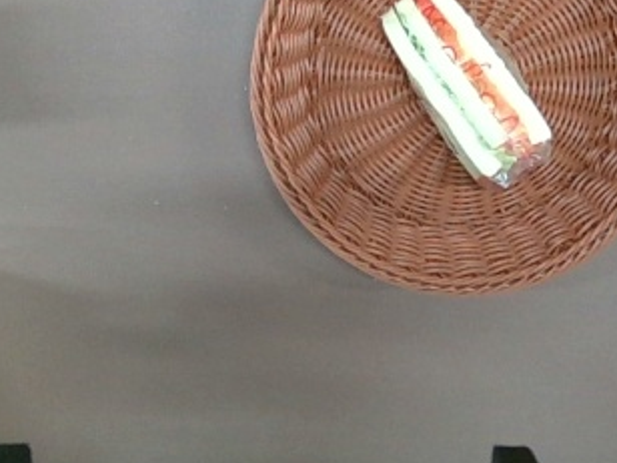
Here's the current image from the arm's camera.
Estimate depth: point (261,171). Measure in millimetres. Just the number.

592

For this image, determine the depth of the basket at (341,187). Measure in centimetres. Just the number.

57.0

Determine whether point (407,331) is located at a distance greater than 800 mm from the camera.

No

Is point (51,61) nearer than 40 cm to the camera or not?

No

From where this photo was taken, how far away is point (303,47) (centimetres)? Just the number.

54.3

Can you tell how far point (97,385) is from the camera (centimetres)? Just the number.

64.6

